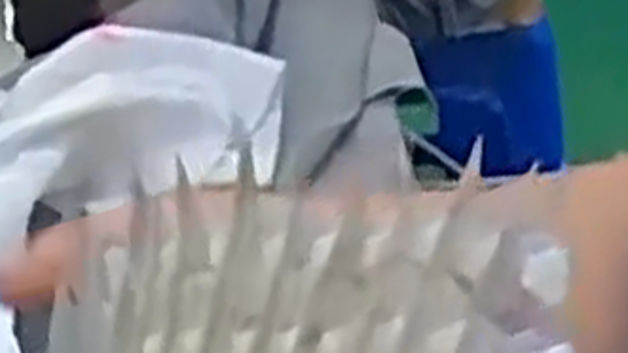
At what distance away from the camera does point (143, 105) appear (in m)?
0.454

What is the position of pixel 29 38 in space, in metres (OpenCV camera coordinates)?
(-0.103, -0.050, 0.539)

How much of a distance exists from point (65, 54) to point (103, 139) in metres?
0.043

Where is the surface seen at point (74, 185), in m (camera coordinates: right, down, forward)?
(-0.074, 0.003, 0.463)

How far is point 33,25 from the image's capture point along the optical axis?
21.02 inches

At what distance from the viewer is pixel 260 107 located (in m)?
0.487

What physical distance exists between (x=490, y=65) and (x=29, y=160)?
1082mm

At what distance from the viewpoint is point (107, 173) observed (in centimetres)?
46.6

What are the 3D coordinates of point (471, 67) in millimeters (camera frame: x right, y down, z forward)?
(153, -106, 1481)

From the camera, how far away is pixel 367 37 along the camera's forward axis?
1.834 feet

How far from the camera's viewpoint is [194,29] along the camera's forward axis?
508 millimetres

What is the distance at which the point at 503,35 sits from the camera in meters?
1.489

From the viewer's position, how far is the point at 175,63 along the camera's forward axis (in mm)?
485

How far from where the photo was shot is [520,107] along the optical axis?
1.545m

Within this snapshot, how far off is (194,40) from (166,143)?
4.5 centimetres
